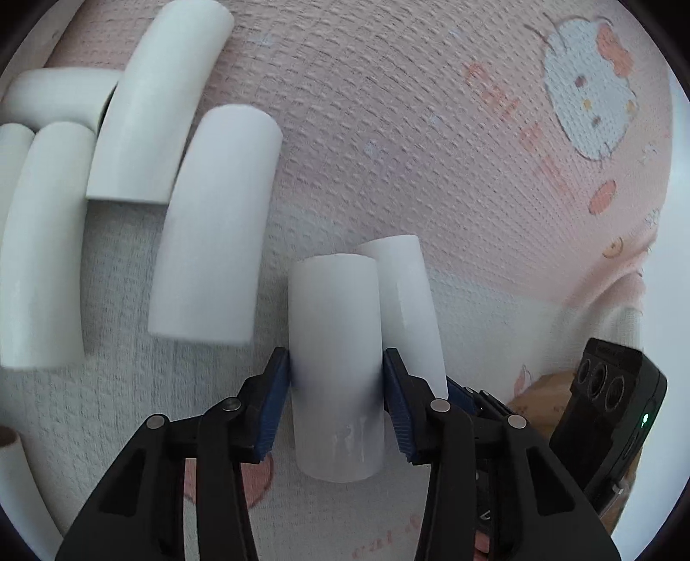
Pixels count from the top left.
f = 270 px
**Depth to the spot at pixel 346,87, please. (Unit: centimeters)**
10.9 cm.

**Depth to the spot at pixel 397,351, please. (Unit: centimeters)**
11.4 cm.

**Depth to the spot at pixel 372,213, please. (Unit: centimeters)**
14.7 cm.

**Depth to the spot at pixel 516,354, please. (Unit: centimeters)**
25.9 cm.

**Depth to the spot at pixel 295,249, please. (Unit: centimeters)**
13.4 cm.

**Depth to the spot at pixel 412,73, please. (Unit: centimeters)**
10.6 cm.

